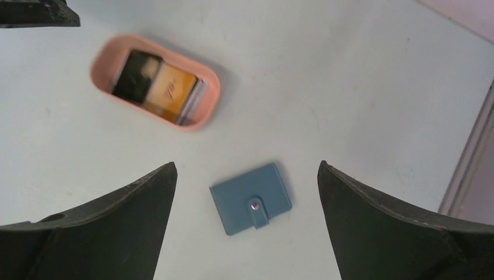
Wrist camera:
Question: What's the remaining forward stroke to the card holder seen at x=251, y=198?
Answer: 83 millimeters

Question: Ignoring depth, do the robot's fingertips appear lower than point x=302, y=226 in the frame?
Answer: no

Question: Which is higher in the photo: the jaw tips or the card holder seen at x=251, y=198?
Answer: the jaw tips

